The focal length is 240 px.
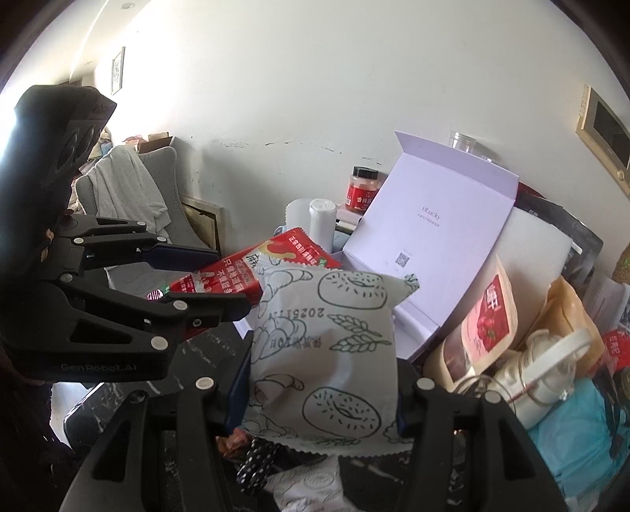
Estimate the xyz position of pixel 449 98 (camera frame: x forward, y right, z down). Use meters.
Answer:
(0.364, 0.298, -0.382)

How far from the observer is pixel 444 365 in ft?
0.89

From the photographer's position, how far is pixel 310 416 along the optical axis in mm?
75

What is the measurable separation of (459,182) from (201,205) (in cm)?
99.8

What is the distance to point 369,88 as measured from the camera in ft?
1.46

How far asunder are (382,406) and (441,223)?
1.123 ft

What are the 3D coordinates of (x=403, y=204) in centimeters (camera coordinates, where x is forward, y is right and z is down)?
(38.4, 15.5, -11.6)

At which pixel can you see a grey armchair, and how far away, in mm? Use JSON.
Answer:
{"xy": [158, 184], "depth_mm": 784}

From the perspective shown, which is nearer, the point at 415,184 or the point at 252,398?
the point at 252,398

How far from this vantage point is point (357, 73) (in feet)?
1.42

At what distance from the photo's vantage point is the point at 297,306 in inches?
3.60

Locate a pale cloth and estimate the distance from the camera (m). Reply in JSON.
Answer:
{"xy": [125, 184], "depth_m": 0.649}

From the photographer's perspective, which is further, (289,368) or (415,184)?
(415,184)

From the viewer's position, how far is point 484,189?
0.961ft

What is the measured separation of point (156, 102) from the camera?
0.82 meters

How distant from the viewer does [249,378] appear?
0.287ft

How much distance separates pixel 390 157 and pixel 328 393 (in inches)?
22.61

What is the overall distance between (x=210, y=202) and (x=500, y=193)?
3.335ft

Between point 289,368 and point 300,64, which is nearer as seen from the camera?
point 289,368
